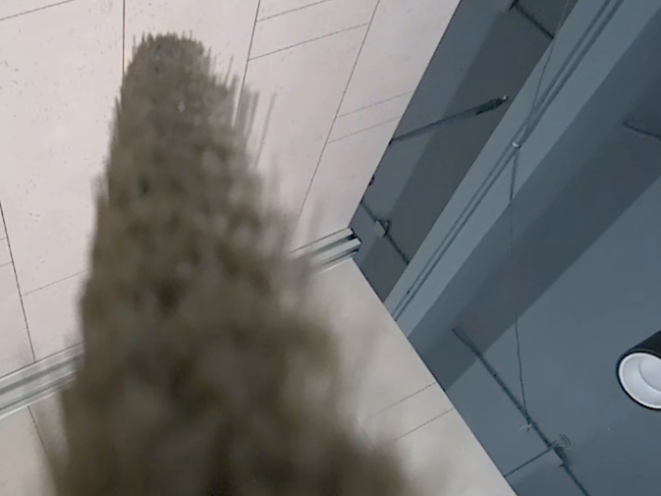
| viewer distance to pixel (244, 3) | 22.2 inches |
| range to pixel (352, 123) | 32.4 inches |
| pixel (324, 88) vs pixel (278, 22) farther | pixel (324, 88) |
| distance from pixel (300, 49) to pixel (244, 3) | 4.2 inches |
